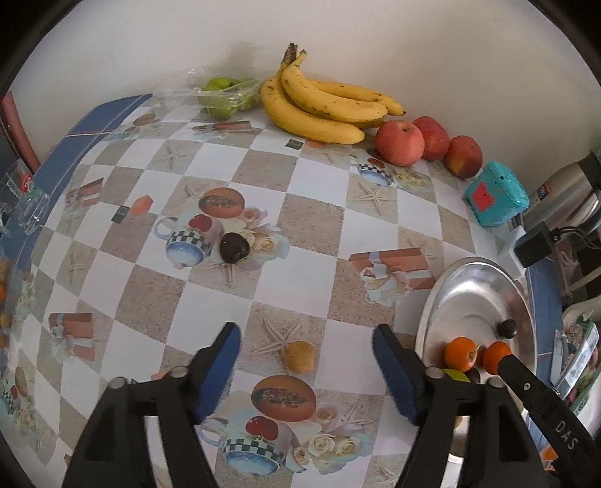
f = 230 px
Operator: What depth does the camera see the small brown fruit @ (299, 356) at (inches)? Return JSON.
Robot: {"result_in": 6.4}
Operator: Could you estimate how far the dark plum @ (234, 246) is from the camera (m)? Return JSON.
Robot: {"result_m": 0.193}
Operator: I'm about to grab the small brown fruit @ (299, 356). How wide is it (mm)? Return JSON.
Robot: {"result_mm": 25}
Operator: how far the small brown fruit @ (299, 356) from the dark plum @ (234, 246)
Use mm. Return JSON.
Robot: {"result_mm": 106}
